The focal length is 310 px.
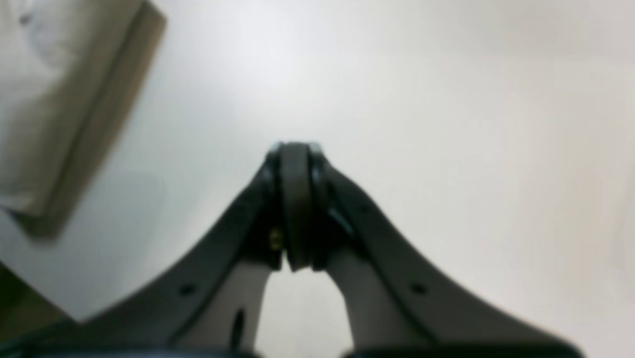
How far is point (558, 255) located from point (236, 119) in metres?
0.241

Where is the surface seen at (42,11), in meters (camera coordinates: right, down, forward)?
(-0.180, -0.109, 0.191)

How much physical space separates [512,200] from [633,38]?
0.472 ft

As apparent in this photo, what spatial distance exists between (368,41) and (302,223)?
18.4cm

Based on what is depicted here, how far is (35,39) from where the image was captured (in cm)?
19.4

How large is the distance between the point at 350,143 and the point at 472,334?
0.181 m

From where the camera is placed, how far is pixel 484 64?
0.735ft

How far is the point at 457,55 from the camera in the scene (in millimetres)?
226

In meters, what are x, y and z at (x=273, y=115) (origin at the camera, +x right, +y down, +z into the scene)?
(-0.033, -0.047, 0.228)

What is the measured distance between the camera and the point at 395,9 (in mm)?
233

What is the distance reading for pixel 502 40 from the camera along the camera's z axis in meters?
0.225

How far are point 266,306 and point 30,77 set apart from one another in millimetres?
222

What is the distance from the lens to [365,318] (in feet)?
0.243

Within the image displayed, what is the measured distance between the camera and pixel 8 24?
0.197 meters

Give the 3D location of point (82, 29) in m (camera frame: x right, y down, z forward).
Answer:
(-0.158, -0.101, 0.199)

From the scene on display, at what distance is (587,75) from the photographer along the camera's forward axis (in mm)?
218

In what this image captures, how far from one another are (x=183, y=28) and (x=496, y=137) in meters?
0.248

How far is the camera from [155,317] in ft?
0.164
